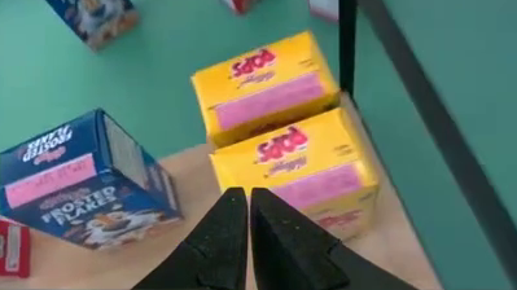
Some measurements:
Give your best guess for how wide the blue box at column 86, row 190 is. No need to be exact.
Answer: 10 cm.
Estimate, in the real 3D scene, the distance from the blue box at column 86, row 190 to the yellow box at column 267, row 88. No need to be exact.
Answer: 12 cm.
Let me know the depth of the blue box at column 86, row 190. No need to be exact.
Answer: 24 cm.
